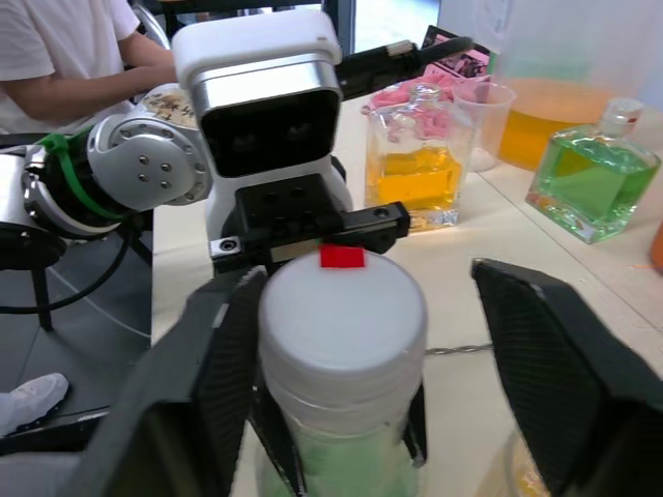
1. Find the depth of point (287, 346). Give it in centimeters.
Around 8.8 centimeters.
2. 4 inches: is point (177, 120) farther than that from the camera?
Yes
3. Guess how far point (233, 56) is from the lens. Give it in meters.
Its depth is about 0.108 meters.
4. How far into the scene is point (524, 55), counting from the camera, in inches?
18.8 inches, roughly.
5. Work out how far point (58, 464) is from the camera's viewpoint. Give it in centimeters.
About 37.6 centimeters from the camera.
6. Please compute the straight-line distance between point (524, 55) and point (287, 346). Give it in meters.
The distance is about 0.521 meters.
